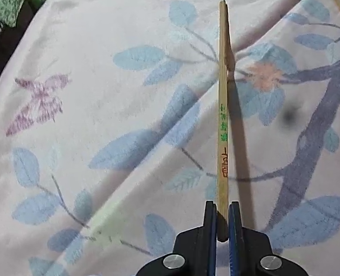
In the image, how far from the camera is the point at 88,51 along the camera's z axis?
0.783 feet

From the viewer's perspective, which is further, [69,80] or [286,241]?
[69,80]

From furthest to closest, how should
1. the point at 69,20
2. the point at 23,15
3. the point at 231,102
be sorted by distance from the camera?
the point at 23,15
the point at 69,20
the point at 231,102

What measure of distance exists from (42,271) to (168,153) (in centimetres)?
12.6

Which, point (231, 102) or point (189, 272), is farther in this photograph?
point (231, 102)

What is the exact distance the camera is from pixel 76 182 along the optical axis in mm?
183

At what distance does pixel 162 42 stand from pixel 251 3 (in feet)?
0.311

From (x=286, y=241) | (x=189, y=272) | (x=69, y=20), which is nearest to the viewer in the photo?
(x=189, y=272)

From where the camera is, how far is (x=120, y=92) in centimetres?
20.8

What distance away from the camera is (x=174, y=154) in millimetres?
176

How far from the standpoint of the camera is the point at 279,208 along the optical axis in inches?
5.76

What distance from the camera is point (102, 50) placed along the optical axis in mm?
235

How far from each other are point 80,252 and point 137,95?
120mm

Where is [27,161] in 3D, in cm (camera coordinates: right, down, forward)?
(-11.9, 1.8, 20.0)

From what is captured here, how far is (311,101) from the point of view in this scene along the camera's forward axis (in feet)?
0.561

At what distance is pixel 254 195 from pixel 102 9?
0.799 feet

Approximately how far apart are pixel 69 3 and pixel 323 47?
0.936 feet

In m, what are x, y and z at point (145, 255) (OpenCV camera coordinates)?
(-0.017, 0.070, 0.152)

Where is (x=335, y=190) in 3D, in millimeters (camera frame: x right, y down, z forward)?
(102, 33, 142)

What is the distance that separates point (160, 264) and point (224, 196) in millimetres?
72

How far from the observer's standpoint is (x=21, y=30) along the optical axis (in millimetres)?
1567

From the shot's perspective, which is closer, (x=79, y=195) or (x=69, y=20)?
(x=79, y=195)

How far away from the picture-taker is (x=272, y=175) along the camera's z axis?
0.156m
